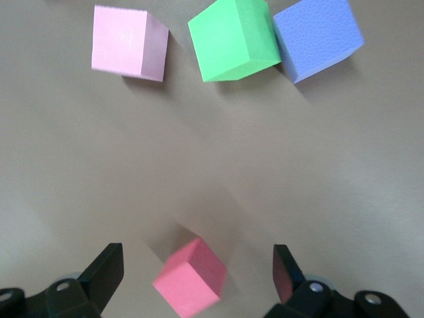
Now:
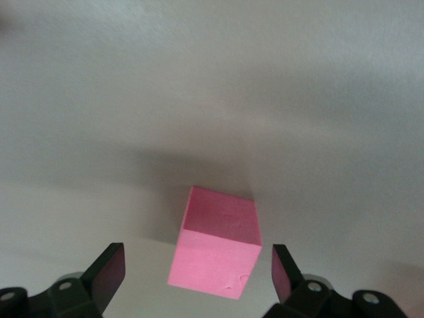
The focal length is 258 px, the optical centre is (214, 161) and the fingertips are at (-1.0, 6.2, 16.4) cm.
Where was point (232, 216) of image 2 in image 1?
[212, 270]
